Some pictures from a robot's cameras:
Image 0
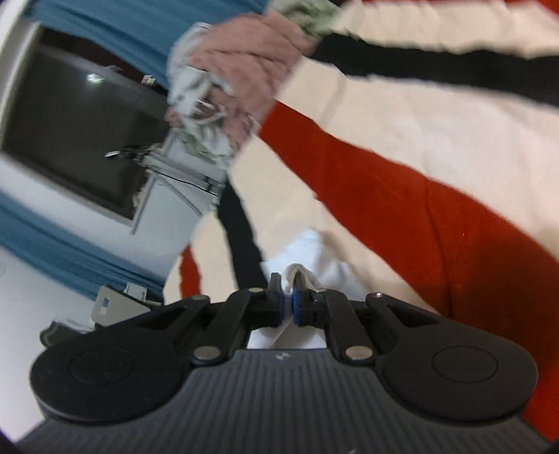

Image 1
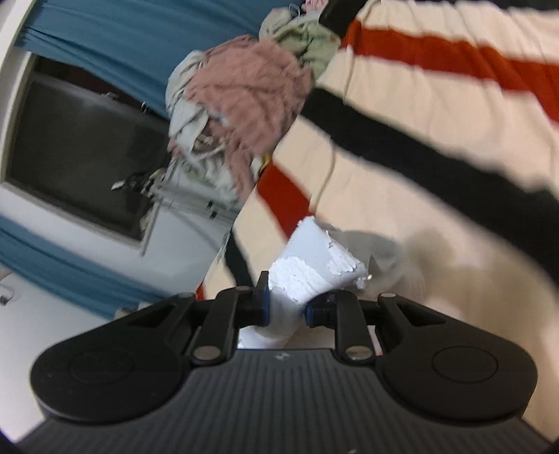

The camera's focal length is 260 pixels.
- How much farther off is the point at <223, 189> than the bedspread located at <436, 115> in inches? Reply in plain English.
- The camera's distance to the point at <223, 189> is greater than its distance to the bedspread located at <436, 115> by 38.6 inches.
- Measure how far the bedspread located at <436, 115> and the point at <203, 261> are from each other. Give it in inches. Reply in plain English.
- Between the bedspread located at <436, 115> and the point at <203, 261>, the distance is 73.1 inches.
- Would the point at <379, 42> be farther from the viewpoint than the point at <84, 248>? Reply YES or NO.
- NO
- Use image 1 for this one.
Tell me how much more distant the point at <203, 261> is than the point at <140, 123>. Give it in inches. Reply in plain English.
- The additional distance from the camera to the point at <203, 261>, beyond the point at <140, 123>, is 16.2 inches.
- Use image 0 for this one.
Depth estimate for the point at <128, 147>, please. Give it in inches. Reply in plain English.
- The point at <128, 147> has a depth from the camera of 45.5 inches.
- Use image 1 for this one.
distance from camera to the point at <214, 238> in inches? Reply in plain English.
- The camera sees the point at <214, 238> at a depth of 67.5 inches.
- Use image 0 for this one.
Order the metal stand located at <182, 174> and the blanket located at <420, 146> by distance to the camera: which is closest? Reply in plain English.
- In the comparison between the metal stand located at <182, 174> and the blanket located at <420, 146>, the closer to the camera is the blanket.
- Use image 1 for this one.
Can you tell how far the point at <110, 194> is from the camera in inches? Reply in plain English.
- The depth at the point at <110, 194> is 61.8 inches.
